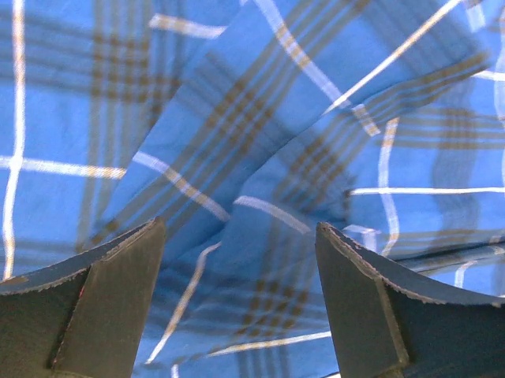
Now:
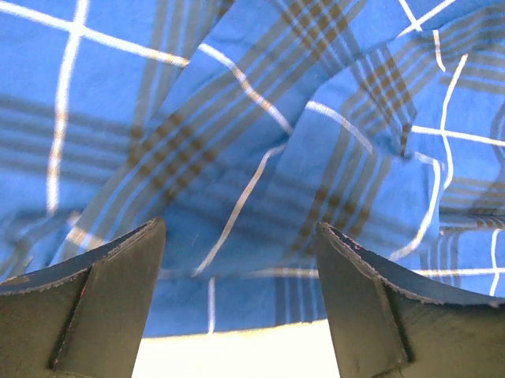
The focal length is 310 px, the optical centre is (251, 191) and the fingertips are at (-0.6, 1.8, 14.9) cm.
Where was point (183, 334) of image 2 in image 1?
out of view
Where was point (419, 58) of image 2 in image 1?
[348, 130]
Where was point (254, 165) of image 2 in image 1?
[193, 265]
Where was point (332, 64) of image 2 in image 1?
[260, 153]
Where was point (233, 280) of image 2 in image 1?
[192, 365]
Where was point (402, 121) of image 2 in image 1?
[340, 189]
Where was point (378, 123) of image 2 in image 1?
[312, 200]
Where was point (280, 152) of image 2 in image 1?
[217, 248]
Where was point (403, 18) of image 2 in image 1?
[325, 98]
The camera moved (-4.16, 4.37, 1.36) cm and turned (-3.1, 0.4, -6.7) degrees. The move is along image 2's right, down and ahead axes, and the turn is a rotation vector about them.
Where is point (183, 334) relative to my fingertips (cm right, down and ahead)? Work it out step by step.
Match in image 1: out of view, so can't triangulate
Depth by eye: about 19.8 cm
Right of the camera: about -4.4 cm
Down from the camera: about 9.3 cm
From the fingertips = (right, down, depth) - fingertips = (-4.4, 9.3, 19.8) - (-0.6, 1.8, 14.9) = (-3.8, 7.5, 4.9) cm
Would closing now pinch that exact spot? no
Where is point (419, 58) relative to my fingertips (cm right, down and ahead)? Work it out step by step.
Match in image 1: (348, 130)
Lens distortion: small
Without the rotation = (348, 130) rotated by (3.1, -0.4, 6.7) degrees = (354, 124)
Parallax in y = 124 - 58 = 66 px
Pixels from centre = 124 - 191 = -67 px
Depth = (focal length * move down - pixels from centre * move ahead) / parallax = (310 * 4.37 - (-67) * 1.36) / 66 = (1354.7 - (-91.12)) / 66 = 1445.82 / 66 = 21.9 cm
Right of the camera: about 12.1 cm
Down from the camera: about -9.5 cm
From the fingertips = (right, down, depth) - fingertips = (12.1, -9.5, 21.9) - (-0.6, 1.8, 14.9) = (12.7, -11.3, 7.0) cm
Would closing now pinch that exact spot? no
